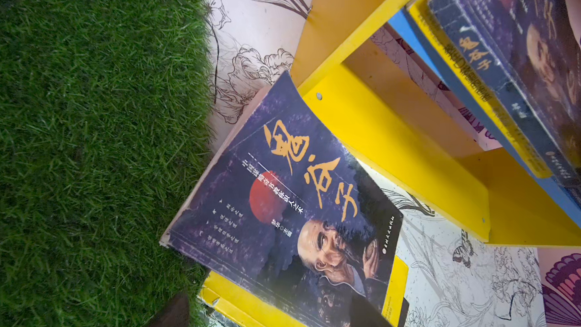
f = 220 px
Q1. Which side edge, left or right, could the turf reach only after the longer sideways trip?
A1. right

Q2. Counting the yellow book at pixel <421, 14> and the turf, how many lie further left in the image than the turf: one or none?
A2. none

Q3. Of the two sideways gaps around the dark book at pixel <505, 25>, is the gap to the left border the larger one?
A3. yes

